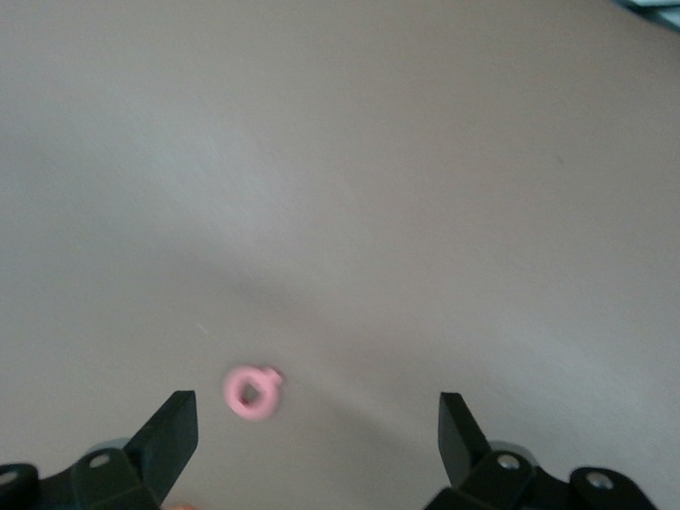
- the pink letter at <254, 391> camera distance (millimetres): 282
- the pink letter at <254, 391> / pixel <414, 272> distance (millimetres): 137
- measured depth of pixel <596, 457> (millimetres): 276
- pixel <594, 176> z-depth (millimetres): 285
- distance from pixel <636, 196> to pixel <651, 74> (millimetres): 87
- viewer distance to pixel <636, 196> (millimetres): 284
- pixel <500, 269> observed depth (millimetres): 283
